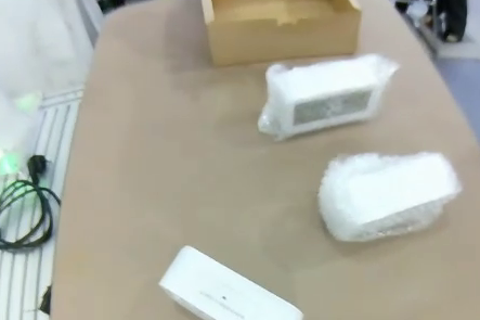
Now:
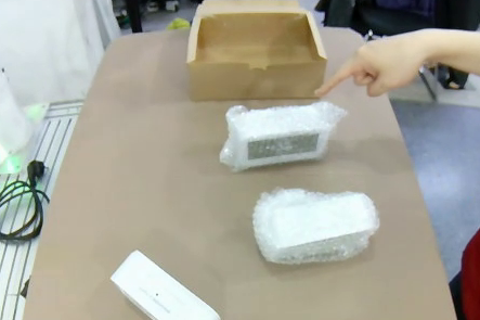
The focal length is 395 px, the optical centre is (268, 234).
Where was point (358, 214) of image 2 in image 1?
[438, 176]
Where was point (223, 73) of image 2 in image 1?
[248, 31]
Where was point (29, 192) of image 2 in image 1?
[33, 191]
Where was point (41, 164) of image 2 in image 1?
[42, 158]
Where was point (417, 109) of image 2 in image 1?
hidden
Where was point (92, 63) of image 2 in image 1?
[78, 50]
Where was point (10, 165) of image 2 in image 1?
[6, 164]
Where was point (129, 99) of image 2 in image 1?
[138, 72]
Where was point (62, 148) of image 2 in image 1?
[64, 137]
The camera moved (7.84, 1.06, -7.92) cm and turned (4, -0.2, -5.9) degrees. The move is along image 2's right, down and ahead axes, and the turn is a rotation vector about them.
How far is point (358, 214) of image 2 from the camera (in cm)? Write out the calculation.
Match in image 1: (438, 176)
Lens distortion: too large to triangulate
Depth by eye ~ 47.3 cm
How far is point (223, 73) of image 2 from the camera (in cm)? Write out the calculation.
Match in image 1: (248, 31)
Lens distortion: too large to triangulate
Depth by eye ~ 64.5 cm
